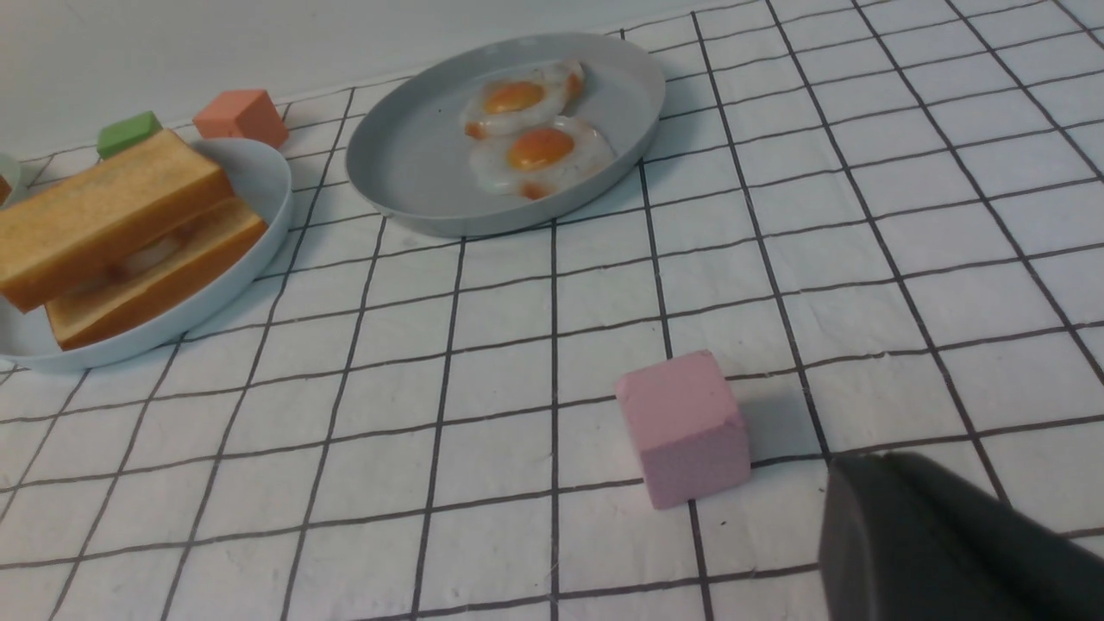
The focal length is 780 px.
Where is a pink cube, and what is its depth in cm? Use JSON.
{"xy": [687, 432], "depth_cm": 24.9}
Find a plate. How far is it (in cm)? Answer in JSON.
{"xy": [411, 178], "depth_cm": 45.4}
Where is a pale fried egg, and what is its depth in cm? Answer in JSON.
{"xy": [535, 162], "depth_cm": 42.6}
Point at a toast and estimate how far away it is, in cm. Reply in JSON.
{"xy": [155, 279], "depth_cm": 40.3}
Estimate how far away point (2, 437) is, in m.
0.373
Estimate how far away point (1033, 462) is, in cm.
25.4
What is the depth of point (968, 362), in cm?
28.6
